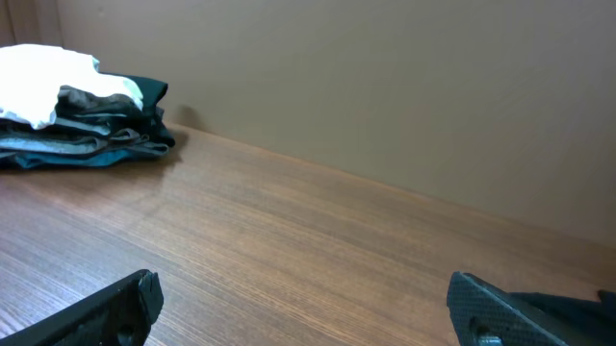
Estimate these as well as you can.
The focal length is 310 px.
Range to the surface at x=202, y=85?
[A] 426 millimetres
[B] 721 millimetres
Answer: [B] 721 millimetres
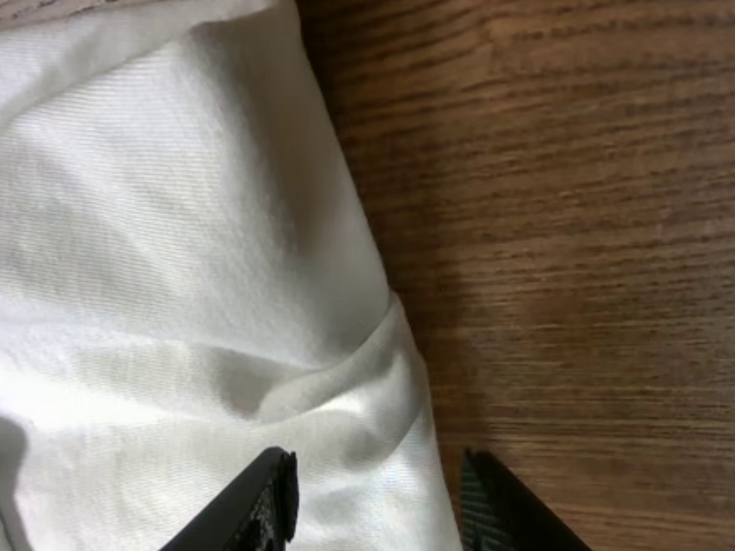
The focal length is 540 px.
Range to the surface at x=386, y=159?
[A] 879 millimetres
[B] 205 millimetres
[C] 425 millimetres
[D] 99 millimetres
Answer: [D] 99 millimetres
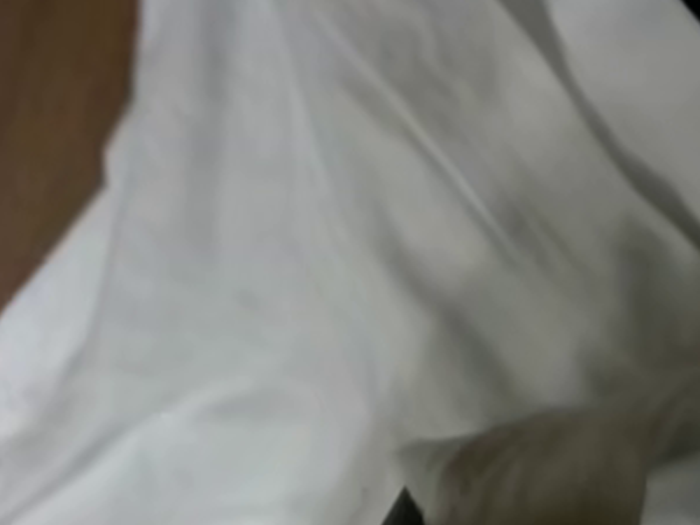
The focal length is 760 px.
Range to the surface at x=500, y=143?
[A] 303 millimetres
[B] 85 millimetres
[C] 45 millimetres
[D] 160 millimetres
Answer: [D] 160 millimetres
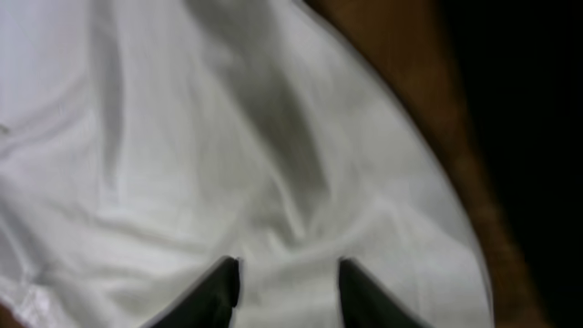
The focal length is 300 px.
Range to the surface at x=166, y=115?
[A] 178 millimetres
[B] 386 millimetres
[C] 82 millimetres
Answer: [A] 178 millimetres
